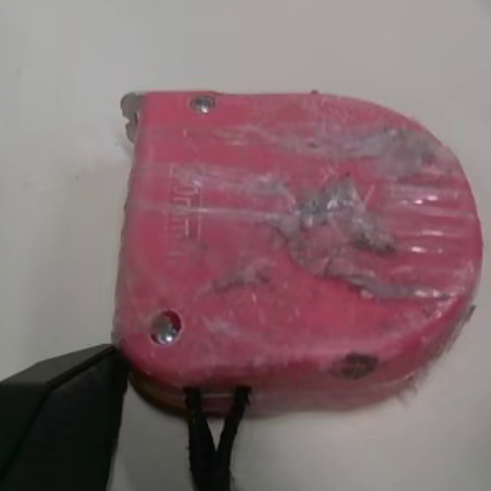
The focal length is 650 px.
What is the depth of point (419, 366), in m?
0.096
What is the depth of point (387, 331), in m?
0.090
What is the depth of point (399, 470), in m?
0.095
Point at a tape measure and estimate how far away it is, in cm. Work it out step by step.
Position in the image: (305, 242)
Opposite edges: (121, 249), (481, 254)
Apparent span = √((481 - 121)² + (254 - 249)²) = 360 px
True span ≈ 5.4 cm
Distance = focal length · true span / apparent span = 650 · 5.4 / 360 = 9.8 cm
